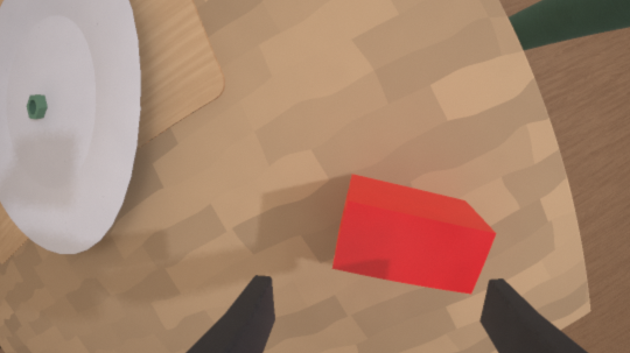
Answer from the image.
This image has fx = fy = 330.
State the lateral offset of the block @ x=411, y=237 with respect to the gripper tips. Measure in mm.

14 millimetres to the right.

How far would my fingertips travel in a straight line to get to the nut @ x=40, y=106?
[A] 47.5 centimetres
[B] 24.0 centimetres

[B] 24.0 centimetres

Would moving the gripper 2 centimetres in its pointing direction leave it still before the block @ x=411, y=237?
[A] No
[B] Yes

[B] Yes

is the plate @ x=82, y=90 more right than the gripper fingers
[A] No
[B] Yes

[A] No

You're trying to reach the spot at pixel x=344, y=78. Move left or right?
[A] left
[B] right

[A] left

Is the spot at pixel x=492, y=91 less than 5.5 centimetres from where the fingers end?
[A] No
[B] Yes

[A] No

